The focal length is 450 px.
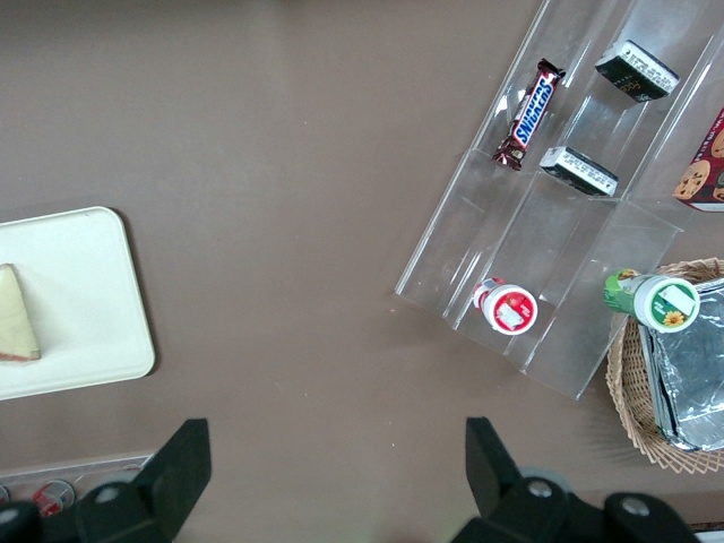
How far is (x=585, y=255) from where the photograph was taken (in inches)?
22.53

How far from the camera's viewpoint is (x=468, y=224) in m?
0.615

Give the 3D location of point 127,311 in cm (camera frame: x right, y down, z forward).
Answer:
(-33.9, 6.1, 63.4)

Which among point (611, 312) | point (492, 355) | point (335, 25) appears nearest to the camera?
point (611, 312)

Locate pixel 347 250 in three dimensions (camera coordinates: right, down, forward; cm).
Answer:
(-2.9, -2.4, 62.3)

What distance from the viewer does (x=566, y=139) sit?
58.4 cm

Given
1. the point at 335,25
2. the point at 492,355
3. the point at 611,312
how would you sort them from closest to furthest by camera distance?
the point at 611,312
the point at 335,25
the point at 492,355

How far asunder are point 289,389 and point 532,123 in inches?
18.78

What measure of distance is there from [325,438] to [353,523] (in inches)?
5.53

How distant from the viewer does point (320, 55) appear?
1.932 ft

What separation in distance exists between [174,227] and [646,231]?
0.585m

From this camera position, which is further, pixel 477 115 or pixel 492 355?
pixel 492 355

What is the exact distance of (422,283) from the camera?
0.626 metres

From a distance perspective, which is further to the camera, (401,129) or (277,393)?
(277,393)

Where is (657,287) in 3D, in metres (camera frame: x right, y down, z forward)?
(0.247, 0.017, 0.387)

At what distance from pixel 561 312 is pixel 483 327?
0.317ft

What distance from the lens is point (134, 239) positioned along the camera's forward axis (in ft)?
2.040

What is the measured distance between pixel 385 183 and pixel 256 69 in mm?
224

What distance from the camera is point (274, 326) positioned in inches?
25.12

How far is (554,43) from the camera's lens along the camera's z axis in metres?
0.575

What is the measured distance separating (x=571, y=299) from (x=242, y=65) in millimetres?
509

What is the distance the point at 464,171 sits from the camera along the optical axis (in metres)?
0.600

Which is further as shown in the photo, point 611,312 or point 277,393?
point 277,393
